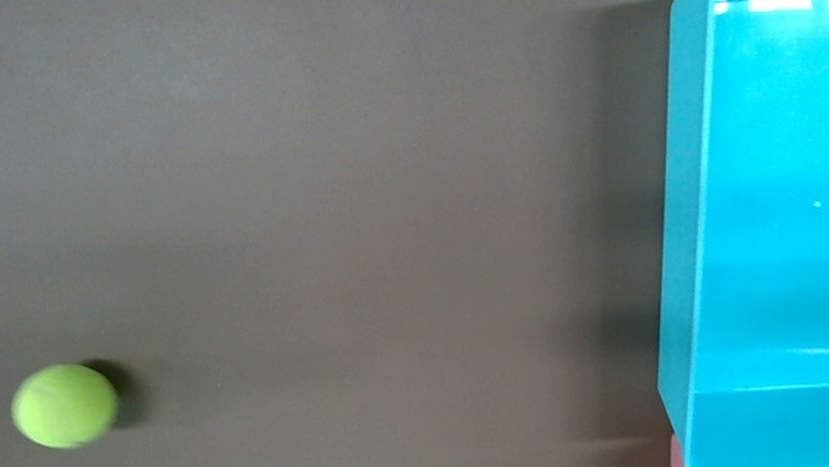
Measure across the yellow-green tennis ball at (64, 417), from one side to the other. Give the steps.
Real size ≈ 6.5 cm
Opposite edges: (64, 364), (64, 447)
Size in pixels = 447 − 364 = 83 px
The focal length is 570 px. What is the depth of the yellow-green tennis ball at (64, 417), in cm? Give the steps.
Distance from the camera = focal length × real size / size in pixels = 570 × 6.5 / 83 = 44.6 cm
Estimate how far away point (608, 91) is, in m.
0.39
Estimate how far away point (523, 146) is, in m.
0.41
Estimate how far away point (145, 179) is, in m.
0.42
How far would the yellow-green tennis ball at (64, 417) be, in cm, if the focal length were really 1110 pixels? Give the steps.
Distance from the camera = focal length × real size / size in pixels = 1110 × 6.5 / 83 = 86.9 cm
